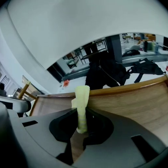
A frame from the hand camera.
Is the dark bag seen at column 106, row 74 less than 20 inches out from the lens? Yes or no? yes
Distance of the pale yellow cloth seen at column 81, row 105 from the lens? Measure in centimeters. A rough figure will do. about 9 centimeters
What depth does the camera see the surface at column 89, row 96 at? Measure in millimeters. about 120 millimeters
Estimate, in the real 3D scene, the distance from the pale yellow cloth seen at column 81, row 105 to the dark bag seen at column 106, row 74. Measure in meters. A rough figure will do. about 0.41 meters
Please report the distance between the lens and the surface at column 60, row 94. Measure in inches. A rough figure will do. about 6 inches
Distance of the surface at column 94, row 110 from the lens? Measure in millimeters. about 92 millimeters
